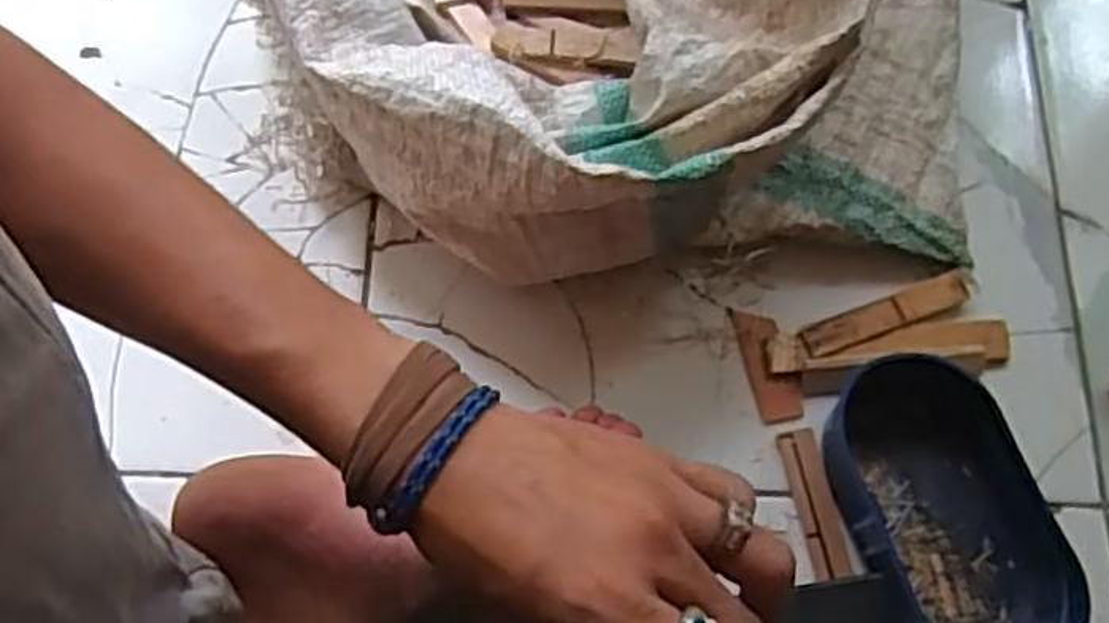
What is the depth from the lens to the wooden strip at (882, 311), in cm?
55.1
